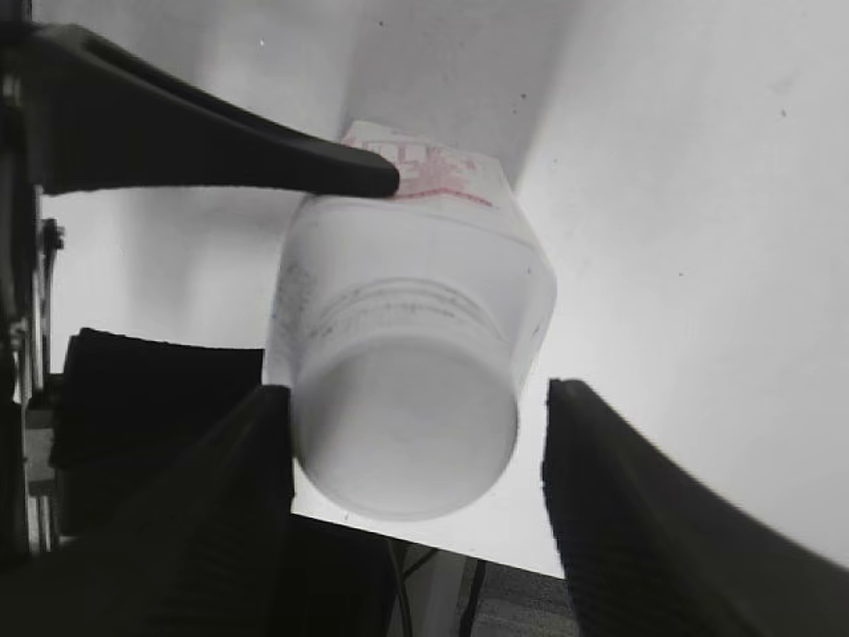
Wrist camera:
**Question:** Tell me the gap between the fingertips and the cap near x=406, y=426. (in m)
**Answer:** Straight-line range from the fingertips to the cap near x=406, y=426: 0.015 m.

